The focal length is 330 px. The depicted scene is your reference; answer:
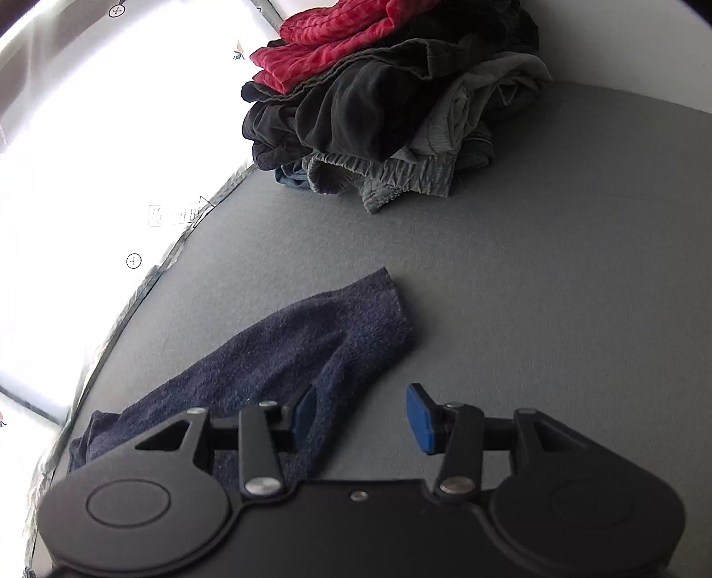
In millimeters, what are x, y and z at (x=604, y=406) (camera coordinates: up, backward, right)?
(-50, -132, 124)

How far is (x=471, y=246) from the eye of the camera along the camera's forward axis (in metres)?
0.228

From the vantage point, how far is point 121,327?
1.527 ft

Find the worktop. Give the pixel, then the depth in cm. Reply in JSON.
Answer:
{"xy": [556, 289], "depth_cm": 17.9}

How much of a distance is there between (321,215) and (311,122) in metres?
0.124

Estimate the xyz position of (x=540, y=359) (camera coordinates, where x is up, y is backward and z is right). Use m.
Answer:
(-0.028, -0.164, 0.097)

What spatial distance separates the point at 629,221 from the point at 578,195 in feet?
0.152

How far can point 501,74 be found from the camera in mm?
201

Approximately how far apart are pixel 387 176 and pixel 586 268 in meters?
0.172

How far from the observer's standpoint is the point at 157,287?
0.471m

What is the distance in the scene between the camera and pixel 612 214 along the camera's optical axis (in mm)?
181

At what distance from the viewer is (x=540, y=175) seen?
0.231 m

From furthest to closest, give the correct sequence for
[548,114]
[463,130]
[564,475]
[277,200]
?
[277,200] → [548,114] → [463,130] → [564,475]

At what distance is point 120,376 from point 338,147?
44.2 centimetres

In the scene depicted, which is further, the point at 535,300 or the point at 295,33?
the point at 295,33

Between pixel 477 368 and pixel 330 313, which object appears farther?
pixel 330 313

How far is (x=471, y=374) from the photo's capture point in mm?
180

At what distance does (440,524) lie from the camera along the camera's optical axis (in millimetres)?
46
